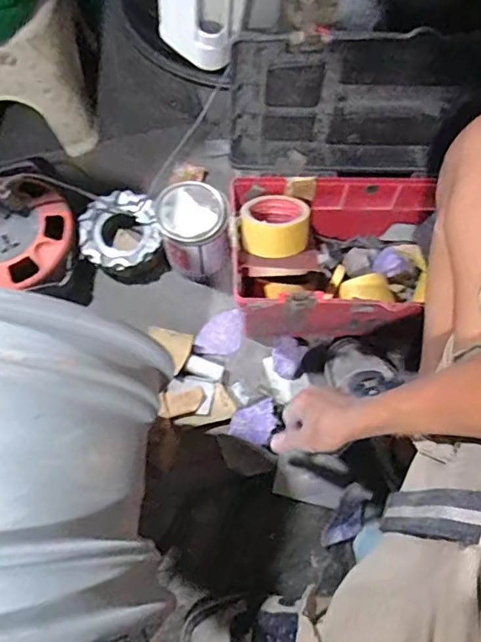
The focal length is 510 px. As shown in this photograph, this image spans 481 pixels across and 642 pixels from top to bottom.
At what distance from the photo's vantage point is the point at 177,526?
0.662 m

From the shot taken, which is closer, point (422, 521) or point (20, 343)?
point (20, 343)

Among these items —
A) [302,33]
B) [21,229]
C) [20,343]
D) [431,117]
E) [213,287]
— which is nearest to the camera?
[20,343]

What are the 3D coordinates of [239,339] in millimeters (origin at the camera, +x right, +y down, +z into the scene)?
(-2, 28, 784)

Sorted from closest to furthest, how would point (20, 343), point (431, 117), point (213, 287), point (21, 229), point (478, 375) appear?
point (20, 343) < point (478, 375) < point (431, 117) < point (21, 229) < point (213, 287)

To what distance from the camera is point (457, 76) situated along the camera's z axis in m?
0.592

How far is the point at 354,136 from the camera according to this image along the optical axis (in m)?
0.681

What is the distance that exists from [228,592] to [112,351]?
1.292 feet

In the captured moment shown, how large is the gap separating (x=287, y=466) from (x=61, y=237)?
0.469 meters

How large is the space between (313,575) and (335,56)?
0.636 meters

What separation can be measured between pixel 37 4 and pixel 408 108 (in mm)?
531

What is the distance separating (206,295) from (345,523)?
39.6cm

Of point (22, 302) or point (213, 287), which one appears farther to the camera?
point (213, 287)

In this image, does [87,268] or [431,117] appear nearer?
[431,117]

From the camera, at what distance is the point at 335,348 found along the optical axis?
0.767 metres

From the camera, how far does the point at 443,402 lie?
0.453 metres

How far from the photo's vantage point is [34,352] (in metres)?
0.385

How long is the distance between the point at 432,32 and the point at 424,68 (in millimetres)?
49

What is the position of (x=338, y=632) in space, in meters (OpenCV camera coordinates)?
(0.080, 0.252, 0.410)

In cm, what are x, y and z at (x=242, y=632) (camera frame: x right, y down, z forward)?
(0.2, 37.3, 60.6)

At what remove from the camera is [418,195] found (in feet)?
2.391

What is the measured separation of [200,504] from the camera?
2.223 feet

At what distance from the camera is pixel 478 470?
0.446 meters
